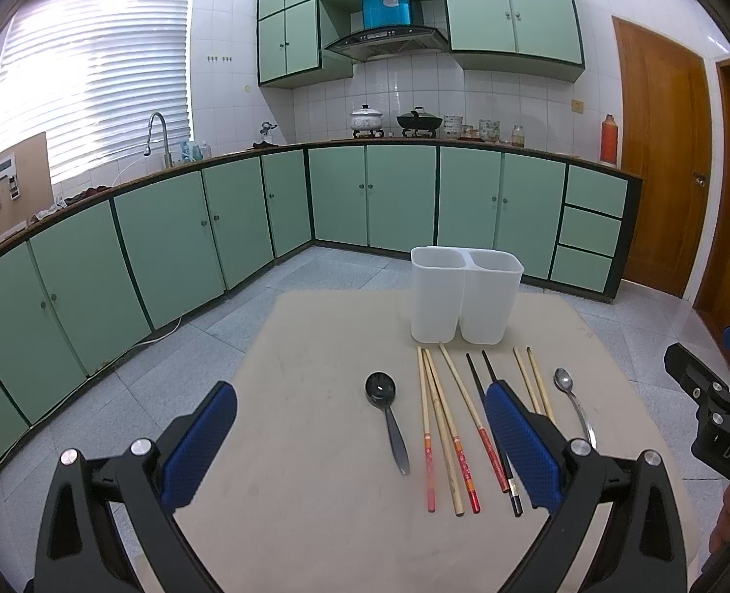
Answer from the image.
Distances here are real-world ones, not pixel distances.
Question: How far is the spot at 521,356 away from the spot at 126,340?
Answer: 1.529 m.

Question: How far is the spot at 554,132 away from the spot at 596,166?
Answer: 0.620 m.

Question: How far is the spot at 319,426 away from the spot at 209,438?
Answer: 0.244 m.

